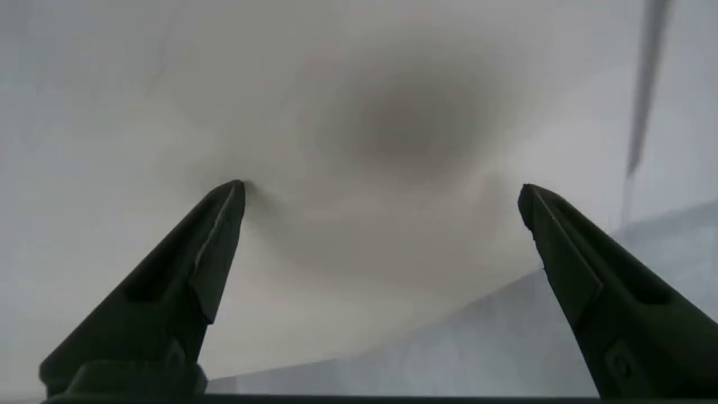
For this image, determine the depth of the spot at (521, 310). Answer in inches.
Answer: around 22.1 in
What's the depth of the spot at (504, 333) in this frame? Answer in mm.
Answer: around 566 mm
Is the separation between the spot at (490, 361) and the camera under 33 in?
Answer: yes
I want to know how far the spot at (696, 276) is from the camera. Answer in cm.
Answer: around 46.3 cm
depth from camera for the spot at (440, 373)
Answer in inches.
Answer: around 23.7 in
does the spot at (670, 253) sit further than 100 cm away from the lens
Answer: no
